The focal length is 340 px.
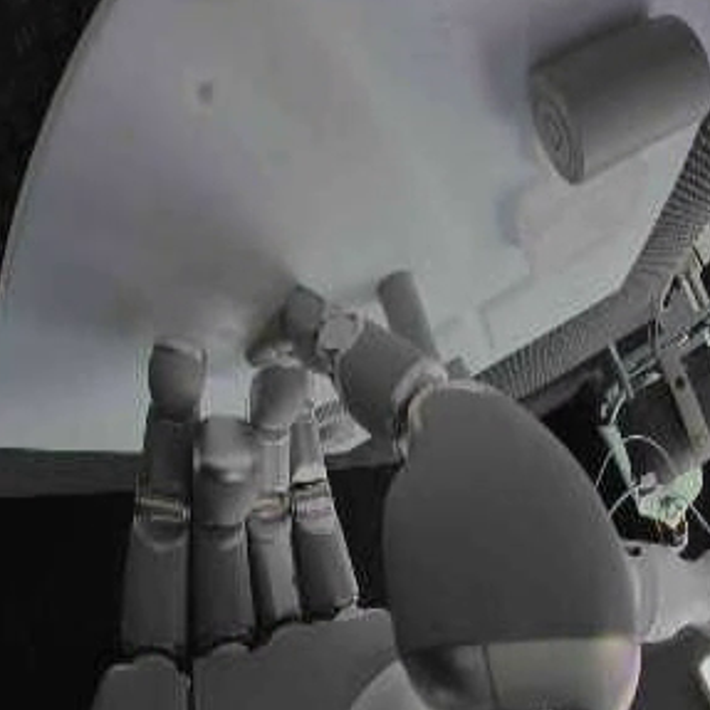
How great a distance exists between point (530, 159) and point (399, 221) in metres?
0.060

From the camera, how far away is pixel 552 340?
0.394 metres

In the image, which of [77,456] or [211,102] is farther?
[77,456]

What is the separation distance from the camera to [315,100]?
0.240 feet

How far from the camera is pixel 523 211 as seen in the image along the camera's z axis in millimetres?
140

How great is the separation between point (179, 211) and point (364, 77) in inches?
2.13

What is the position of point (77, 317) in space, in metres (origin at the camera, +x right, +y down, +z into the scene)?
(-0.092, -0.014, 0.090)

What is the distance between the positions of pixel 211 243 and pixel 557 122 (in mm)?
108

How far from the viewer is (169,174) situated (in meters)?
0.071

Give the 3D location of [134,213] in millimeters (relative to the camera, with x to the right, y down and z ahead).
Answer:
(-57, -31, 75)

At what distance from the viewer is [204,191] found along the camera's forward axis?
80 millimetres

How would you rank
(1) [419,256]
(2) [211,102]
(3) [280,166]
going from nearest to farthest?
(2) [211,102] → (3) [280,166] → (1) [419,256]

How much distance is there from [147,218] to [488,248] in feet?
0.492

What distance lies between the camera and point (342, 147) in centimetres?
8.7

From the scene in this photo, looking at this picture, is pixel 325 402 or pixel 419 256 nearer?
pixel 419 256

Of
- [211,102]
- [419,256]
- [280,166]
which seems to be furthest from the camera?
[419,256]

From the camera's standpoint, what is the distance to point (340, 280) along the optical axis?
0.130 metres

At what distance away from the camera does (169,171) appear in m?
0.071

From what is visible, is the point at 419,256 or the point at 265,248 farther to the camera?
the point at 419,256

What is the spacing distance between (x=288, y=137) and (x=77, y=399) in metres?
0.134

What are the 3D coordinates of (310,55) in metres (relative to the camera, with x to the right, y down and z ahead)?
(-0.010, -0.053, 0.064)

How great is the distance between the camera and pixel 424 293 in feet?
0.561

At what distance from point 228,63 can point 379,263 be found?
0.280 feet
